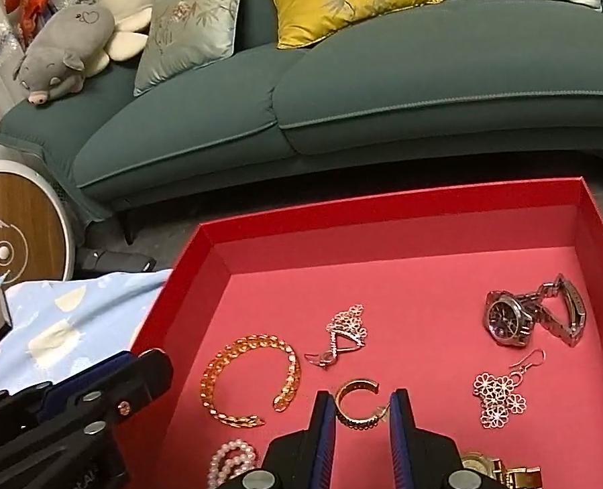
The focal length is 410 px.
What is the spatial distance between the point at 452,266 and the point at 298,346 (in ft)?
0.330

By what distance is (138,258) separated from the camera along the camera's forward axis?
1166mm

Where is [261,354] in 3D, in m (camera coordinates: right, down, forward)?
(-0.024, 0.063, 0.233)

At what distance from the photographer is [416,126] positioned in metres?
0.671

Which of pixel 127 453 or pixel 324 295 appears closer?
pixel 127 453

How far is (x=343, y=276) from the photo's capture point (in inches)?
10.11

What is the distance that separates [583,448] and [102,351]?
327 millimetres

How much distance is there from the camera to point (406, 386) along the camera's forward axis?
0.607 feet

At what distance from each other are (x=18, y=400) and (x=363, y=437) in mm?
158

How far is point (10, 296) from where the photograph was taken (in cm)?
48.3

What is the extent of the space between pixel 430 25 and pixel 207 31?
0.654m

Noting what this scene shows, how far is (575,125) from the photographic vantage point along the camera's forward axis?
0.571 m

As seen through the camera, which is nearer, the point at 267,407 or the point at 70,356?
the point at 267,407

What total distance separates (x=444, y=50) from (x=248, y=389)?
0.647 m

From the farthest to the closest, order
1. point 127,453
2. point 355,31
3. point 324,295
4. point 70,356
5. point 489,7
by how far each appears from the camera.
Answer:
point 355,31
point 489,7
point 70,356
point 324,295
point 127,453

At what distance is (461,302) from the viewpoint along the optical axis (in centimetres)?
20.9

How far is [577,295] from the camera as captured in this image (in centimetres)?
17.0

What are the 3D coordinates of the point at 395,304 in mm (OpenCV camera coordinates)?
(53, 33, 226)

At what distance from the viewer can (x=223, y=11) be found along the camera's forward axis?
106.3cm

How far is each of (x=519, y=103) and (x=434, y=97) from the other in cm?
14.0

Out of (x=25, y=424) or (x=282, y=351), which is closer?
(x=25, y=424)

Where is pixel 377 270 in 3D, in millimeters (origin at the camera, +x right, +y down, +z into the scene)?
(46, 16, 250)

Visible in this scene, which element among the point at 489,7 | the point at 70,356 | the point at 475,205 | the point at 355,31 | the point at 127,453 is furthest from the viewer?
the point at 355,31
